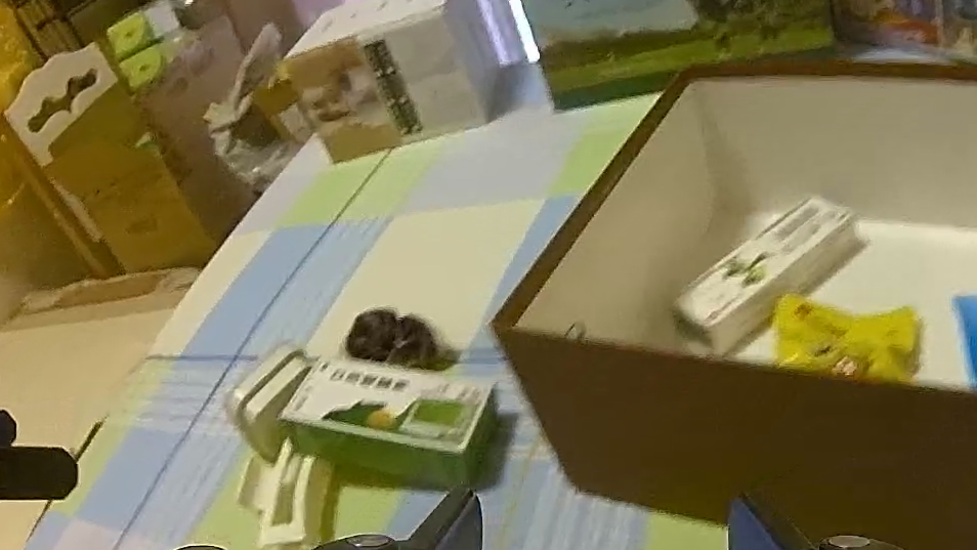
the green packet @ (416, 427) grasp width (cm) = 6.4
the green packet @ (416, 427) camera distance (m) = 0.406
